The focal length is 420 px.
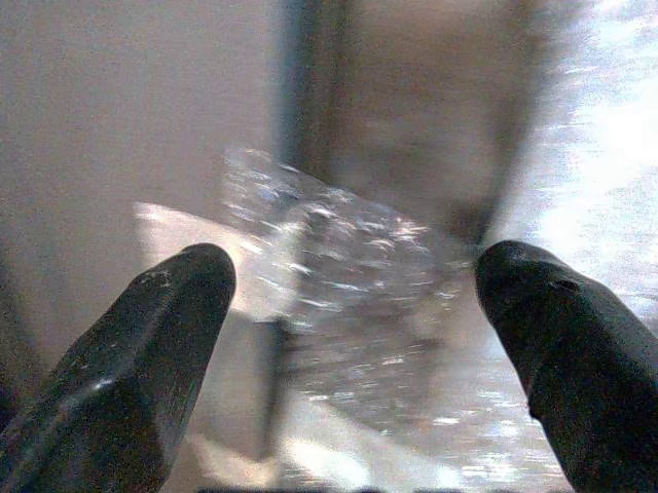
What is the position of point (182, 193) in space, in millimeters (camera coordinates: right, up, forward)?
(-47, 16, 130)

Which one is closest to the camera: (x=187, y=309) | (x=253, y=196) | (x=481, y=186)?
(x=187, y=309)

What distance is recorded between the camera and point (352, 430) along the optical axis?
5.94 inches

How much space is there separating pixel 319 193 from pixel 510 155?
0.05 meters

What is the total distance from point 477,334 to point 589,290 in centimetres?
4.8

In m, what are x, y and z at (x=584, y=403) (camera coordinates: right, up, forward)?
(0.040, -0.025, 0.065)

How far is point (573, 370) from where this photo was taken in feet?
0.22

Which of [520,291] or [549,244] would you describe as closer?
[520,291]

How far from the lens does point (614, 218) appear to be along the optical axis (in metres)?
0.10

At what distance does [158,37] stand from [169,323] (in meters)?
0.08

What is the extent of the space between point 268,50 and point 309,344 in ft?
0.29

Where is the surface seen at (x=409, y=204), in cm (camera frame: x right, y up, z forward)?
(1.9, 1.0, 10.3)

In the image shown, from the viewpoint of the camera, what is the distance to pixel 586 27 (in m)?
0.07

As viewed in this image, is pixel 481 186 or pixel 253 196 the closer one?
pixel 481 186

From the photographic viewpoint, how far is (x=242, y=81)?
0.344 feet

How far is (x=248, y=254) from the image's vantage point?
129mm

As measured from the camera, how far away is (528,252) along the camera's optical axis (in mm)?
89

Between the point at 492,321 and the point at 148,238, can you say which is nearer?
the point at 492,321

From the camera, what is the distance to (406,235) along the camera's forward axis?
0.349 feet

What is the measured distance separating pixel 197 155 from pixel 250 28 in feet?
0.13

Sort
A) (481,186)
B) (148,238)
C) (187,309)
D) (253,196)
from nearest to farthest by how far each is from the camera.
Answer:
(187,309), (481,186), (253,196), (148,238)

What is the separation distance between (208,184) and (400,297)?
6.5cm

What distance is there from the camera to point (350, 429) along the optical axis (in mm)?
151
